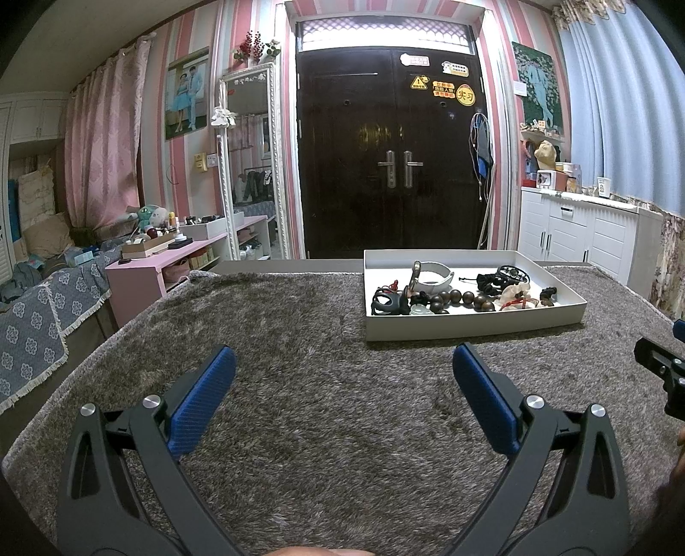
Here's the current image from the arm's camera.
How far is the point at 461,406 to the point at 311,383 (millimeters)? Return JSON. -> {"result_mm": 136}
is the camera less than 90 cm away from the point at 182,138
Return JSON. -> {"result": false}
